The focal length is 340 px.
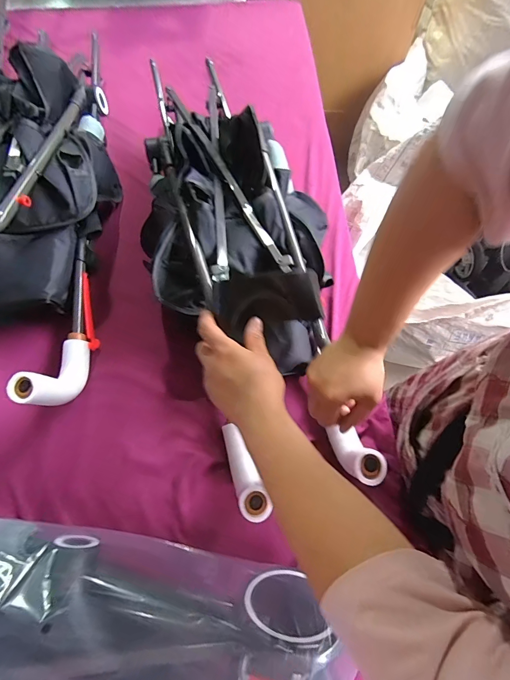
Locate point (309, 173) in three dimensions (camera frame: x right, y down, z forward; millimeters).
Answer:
(156, -468, 973)

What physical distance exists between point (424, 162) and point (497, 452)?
23.2cm

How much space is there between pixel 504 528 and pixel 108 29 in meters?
1.925

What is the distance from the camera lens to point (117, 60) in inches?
50.83

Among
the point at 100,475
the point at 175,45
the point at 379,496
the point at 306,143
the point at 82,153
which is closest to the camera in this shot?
the point at 379,496

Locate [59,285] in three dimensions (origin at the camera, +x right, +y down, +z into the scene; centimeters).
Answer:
(-36.7, -10.1, 66.4)

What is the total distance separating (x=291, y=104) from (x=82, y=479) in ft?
4.034

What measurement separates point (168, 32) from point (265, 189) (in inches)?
50.97

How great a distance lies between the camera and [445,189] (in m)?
0.286

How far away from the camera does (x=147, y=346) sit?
713 mm

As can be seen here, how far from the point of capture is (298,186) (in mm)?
947

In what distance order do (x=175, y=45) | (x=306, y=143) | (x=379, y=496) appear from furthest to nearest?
1. (x=175, y=45)
2. (x=306, y=143)
3. (x=379, y=496)

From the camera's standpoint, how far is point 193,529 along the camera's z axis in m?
0.536

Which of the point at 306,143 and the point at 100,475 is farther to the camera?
the point at 306,143

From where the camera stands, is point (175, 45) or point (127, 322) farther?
point (175, 45)

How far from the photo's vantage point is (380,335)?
14.48 inches

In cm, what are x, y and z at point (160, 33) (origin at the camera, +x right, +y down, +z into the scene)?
(-37.6, -122.8, 144.0)

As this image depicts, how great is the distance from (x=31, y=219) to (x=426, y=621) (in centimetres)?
81.2

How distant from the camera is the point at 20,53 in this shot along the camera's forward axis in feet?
2.370

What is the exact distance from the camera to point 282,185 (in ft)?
2.292

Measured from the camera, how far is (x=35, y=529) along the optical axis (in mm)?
441

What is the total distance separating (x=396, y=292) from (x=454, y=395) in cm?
17.5

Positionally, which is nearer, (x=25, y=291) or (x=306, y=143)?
(x=25, y=291)
